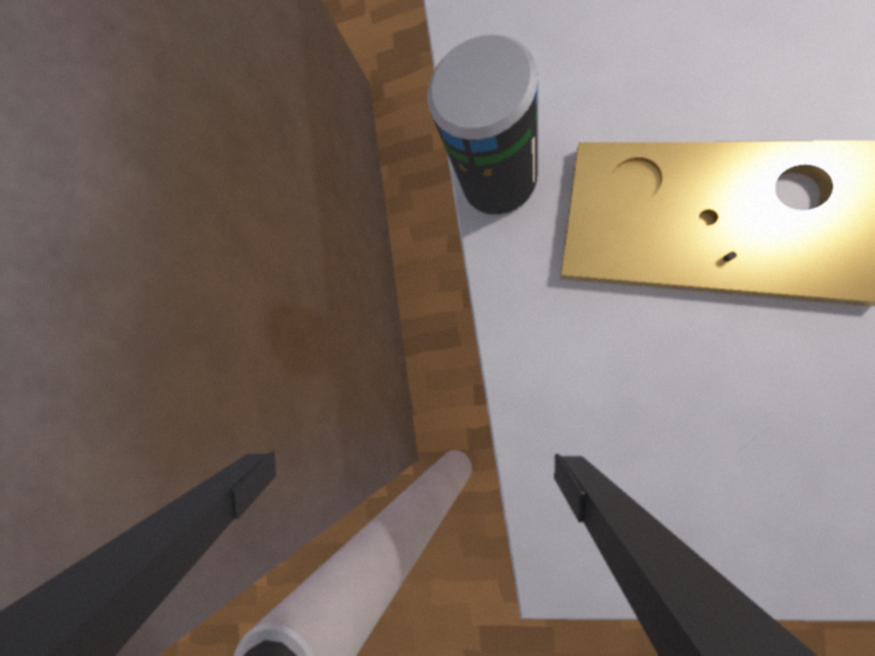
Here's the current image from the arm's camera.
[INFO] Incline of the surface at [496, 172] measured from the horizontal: 90°
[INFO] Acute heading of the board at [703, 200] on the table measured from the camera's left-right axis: 9°
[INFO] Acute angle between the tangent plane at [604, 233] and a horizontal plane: 0°
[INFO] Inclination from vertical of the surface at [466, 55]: 90°
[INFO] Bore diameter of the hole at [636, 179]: 4 cm
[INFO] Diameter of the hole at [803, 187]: 3 cm
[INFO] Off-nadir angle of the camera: 16°
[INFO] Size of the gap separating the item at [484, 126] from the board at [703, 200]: 3 cm
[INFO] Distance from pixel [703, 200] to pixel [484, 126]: 18 cm
